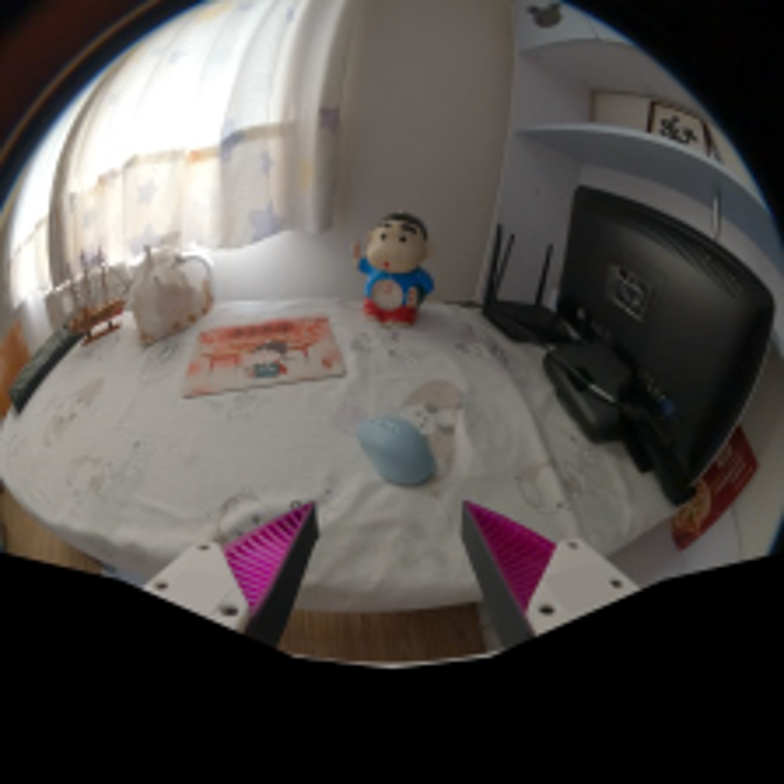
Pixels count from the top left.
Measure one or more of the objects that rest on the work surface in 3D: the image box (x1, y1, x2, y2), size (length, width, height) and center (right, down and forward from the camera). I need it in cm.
light blue computer mouse: [357, 416, 438, 486], [9.1, 5.4, 3.4], [0.3, 6.6, 33.9] cm

